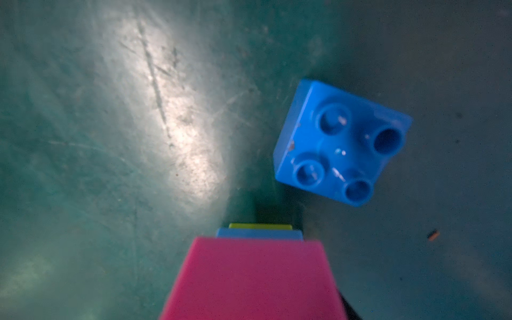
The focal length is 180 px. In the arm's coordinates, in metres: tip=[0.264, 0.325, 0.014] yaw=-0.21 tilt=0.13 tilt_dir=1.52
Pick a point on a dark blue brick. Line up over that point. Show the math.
Dark blue brick: pixel (341, 144)
Where the gripper would land: (255, 253)
Gap right in the picture ≈ 0.026 m
Gap up in the picture ≈ 0.064 m
Picture right, in the arm's axes = (cos(yaw), sin(yaw)) = (cos(-0.21), sin(-0.21)) = (0.978, -0.208)
Picture up, in the arm's axes = (-sin(yaw), cos(yaw)) = (0.208, 0.978)
Move = gap right × picture right + gap up × picture up = 0.026 × (0.978, -0.208) + 0.064 × (0.208, 0.978) = (0.039, 0.057) m
Goal = tip + move = (0.264, 0.325) + (0.039, 0.057) = (0.303, 0.382) m
Distance to move = √(0.039² + 0.057²) = 0.069 m
Lined up already (within 0.02 m)? 0.069 ≥ 0.02, so no
